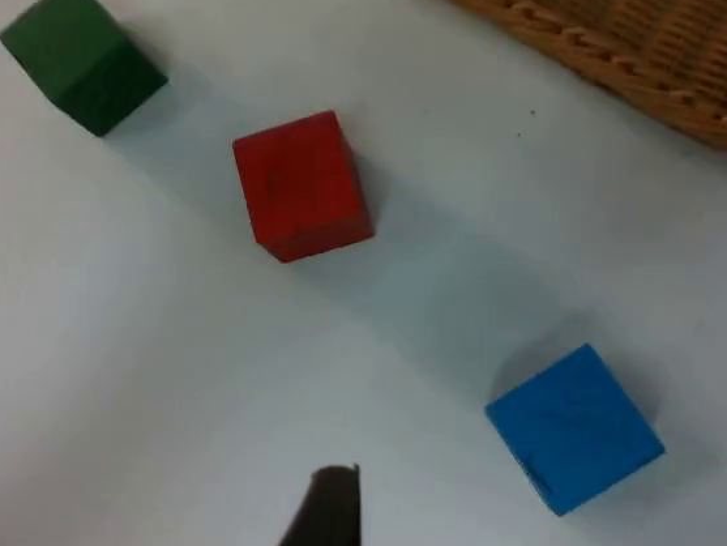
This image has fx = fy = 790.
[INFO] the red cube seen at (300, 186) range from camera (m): 0.34
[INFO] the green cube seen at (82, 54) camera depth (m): 0.37
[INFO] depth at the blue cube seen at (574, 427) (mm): 308
